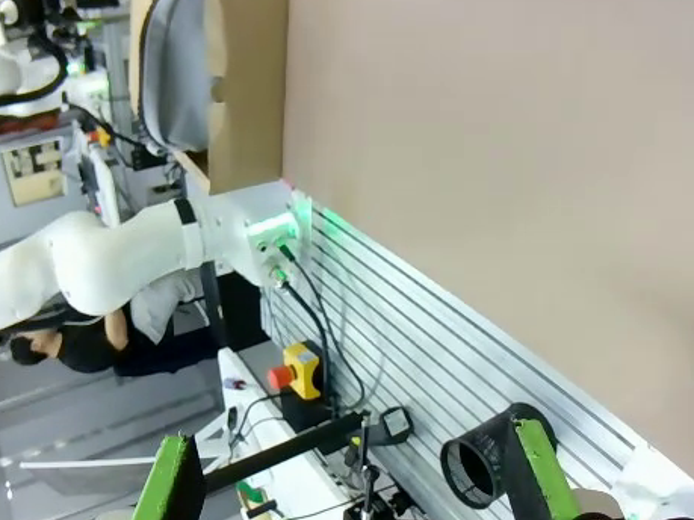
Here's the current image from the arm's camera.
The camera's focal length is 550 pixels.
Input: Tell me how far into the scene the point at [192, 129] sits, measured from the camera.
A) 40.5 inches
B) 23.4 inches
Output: B) 23.4 inches
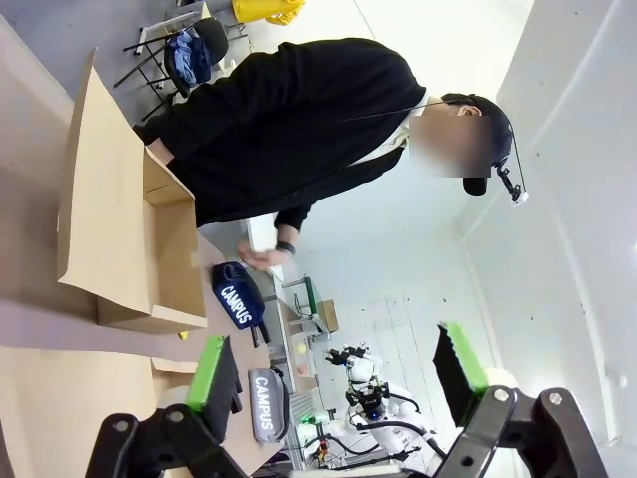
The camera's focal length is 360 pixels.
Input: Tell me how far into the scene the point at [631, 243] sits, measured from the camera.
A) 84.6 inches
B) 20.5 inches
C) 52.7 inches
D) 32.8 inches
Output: C) 52.7 inches
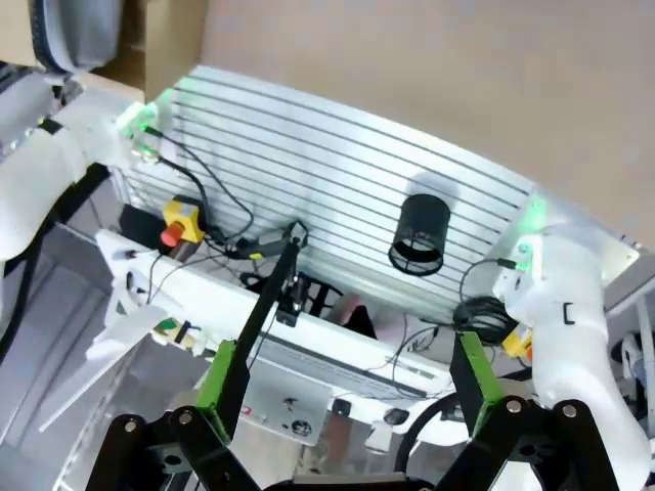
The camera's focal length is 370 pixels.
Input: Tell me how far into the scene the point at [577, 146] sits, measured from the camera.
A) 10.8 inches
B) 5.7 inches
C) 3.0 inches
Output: A) 10.8 inches
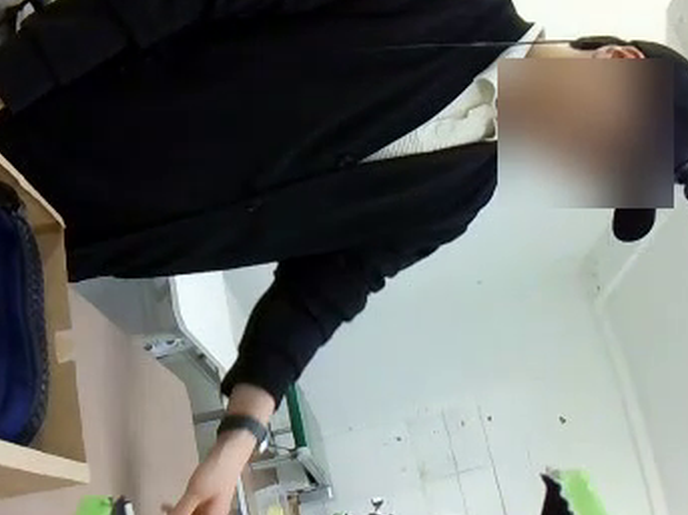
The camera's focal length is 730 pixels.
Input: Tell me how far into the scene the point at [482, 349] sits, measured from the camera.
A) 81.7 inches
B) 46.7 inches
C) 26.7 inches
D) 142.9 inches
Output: D) 142.9 inches
